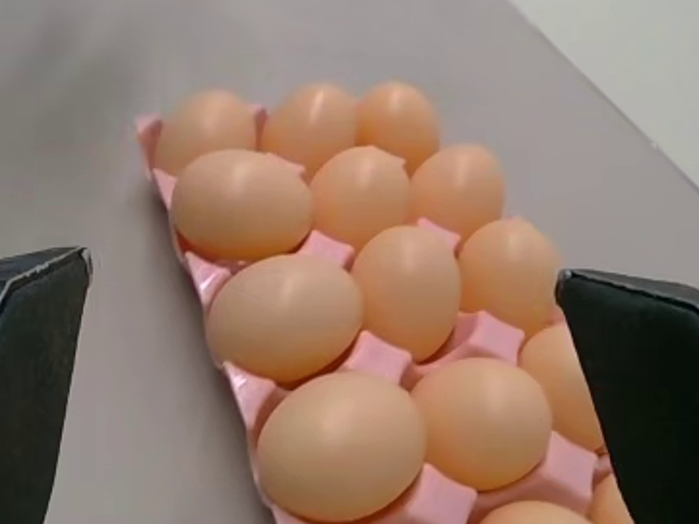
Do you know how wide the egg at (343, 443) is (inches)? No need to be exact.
around 2 in

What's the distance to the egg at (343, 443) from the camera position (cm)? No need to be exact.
around 20 cm

